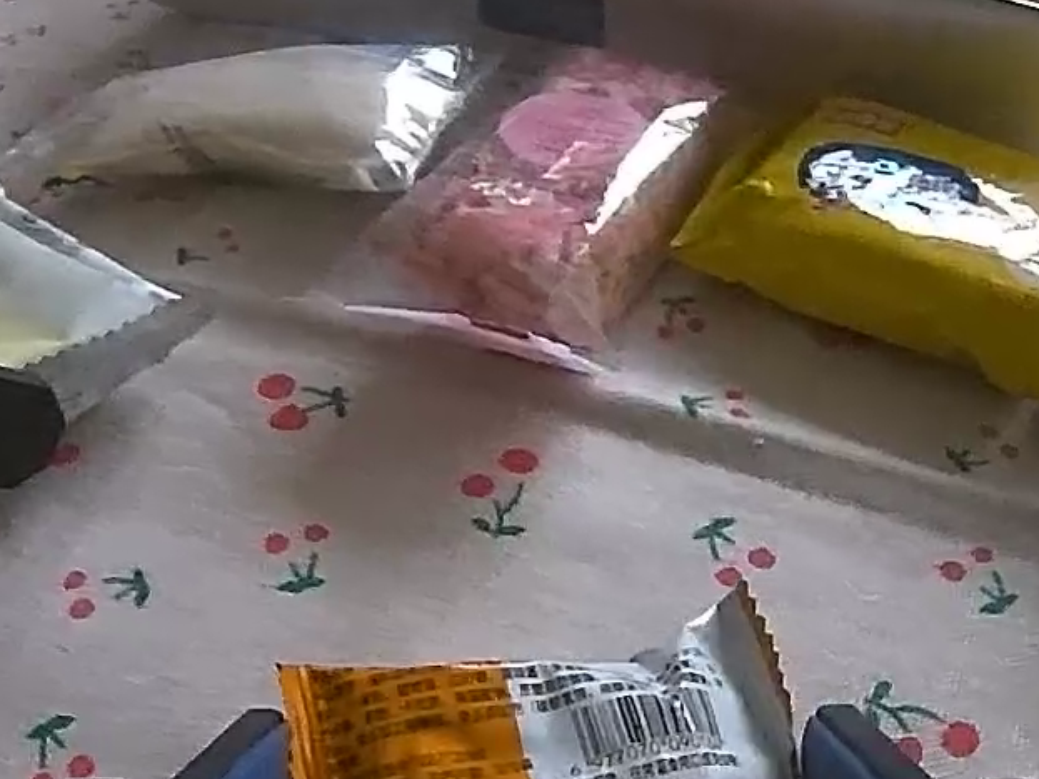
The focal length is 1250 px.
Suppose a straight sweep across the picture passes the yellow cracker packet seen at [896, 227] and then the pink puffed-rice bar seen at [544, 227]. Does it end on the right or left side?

left

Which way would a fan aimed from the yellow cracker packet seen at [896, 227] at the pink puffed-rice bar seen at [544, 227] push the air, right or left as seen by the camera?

left

